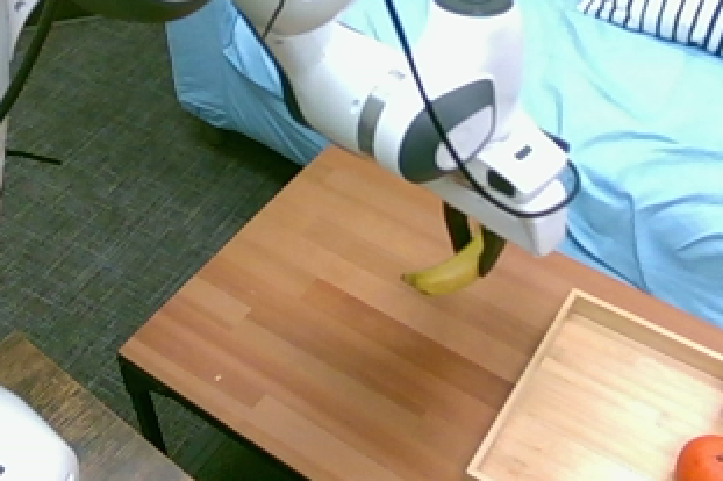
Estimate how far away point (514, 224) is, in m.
0.91
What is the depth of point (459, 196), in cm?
95.8
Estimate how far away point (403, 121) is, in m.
0.76
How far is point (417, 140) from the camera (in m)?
0.76
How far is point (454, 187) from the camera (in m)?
0.95
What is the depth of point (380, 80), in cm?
78.3
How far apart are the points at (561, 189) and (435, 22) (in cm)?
21.1
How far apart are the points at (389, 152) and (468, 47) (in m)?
0.11
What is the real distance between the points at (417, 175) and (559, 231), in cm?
19.8
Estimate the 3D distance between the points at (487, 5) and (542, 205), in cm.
20.0
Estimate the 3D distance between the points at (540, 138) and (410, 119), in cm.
17.8
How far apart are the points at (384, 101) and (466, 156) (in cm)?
8.3
